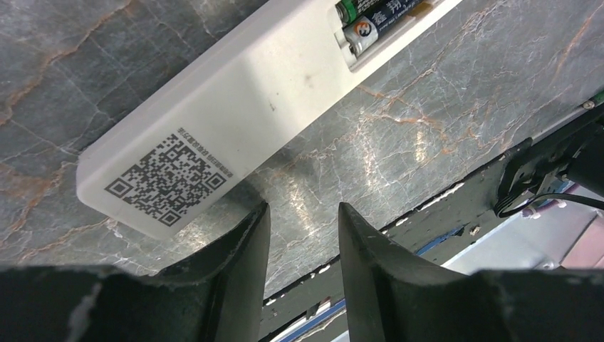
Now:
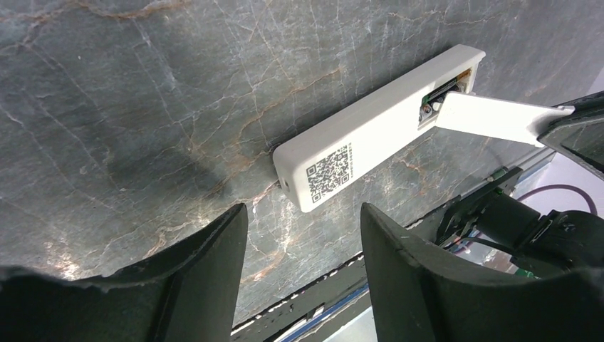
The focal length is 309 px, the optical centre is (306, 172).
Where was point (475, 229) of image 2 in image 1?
[566, 179]
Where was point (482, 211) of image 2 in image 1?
[575, 154]
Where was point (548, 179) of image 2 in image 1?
out of view
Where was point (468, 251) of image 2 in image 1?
[563, 205]
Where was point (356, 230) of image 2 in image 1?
[334, 221]
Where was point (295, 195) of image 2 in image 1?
[129, 221]
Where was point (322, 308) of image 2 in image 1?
[328, 302]
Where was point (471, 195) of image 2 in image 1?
[553, 134]
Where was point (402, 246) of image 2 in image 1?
on the gripper
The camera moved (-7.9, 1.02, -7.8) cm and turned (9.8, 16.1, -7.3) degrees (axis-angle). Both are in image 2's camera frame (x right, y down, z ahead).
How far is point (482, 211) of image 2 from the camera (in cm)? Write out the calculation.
Match in image 1: (575, 154)
Lens distortion: small
Corrected for the turn = (575, 154) rotated by (-9.8, -16.1, 7.3) degrees = (449, 230)
Disparity in x = 449 - 482 = -33 px
Pixels from centre = 449 - 306 = 143 px
Depth = (focal length × move right - pixels from centre × move ahead) / disparity = (309 × (-7.9) - 143 × (-7.8)) / (-33) = (-2441.1 - (-1115.4)) / (-33) = -1325.7 / (-33) = 40.2 cm
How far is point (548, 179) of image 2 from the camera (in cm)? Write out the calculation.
Match in image 1: out of view, so can't triangulate
Estimated depth ≈ 63.3 cm
